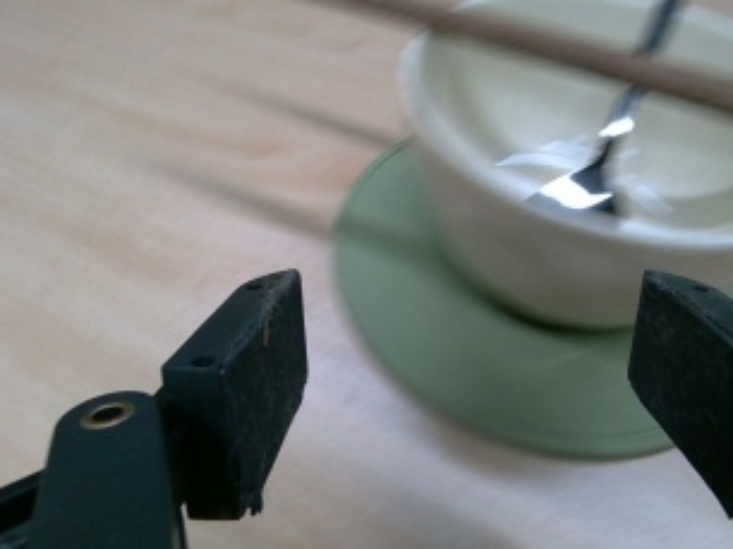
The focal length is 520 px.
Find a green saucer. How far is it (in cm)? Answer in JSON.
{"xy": [525, 377], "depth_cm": 15.8}
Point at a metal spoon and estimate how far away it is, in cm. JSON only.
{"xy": [580, 190], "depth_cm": 16.9}
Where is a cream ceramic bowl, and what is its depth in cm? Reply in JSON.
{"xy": [499, 101], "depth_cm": 18.9}
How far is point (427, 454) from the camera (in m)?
0.146
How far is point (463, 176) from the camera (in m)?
0.119
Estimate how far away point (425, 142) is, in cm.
12.8
